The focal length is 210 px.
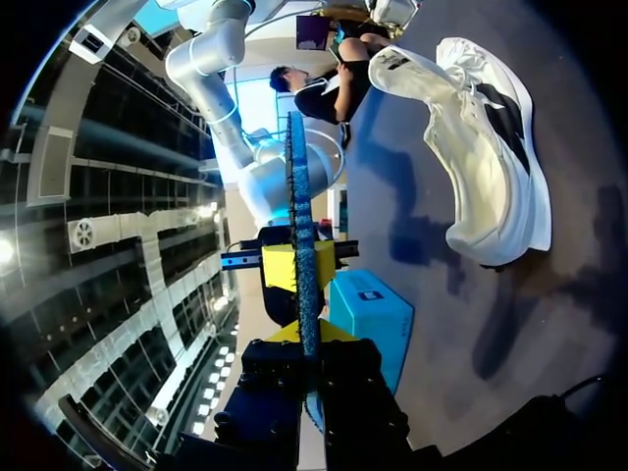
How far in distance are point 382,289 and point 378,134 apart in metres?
0.456

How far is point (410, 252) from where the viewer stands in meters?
0.426

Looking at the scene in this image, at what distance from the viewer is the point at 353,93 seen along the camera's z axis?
3.243ft

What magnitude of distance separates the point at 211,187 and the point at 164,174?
2.072m

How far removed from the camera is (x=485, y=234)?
113 mm

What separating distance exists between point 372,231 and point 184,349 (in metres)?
6.273

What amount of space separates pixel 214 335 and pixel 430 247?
705.3 cm

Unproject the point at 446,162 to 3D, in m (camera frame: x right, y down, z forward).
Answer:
(0.132, -0.076, 0.162)

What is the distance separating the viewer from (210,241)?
6448 mm

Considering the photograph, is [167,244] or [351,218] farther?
[167,244]

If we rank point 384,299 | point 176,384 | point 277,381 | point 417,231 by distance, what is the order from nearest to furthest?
point 277,381, point 417,231, point 384,299, point 176,384

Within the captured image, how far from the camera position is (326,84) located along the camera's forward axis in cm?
115.7

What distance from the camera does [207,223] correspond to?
20.714 ft

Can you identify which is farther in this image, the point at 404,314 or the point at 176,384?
the point at 176,384

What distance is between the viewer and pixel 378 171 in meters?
0.589

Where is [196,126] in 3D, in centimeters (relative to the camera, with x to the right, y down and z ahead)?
(-370.4, -366.3, 516.7)

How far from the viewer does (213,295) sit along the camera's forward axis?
249.01 inches

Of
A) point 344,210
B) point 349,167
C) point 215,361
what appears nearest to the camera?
point 349,167

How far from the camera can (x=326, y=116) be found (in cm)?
122.0

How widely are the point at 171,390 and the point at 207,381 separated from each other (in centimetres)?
119.9

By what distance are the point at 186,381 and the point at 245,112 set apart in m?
6.544

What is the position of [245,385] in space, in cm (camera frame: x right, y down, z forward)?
(-2.5, 5.5, 6.2)

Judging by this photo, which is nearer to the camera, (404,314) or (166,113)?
(404,314)
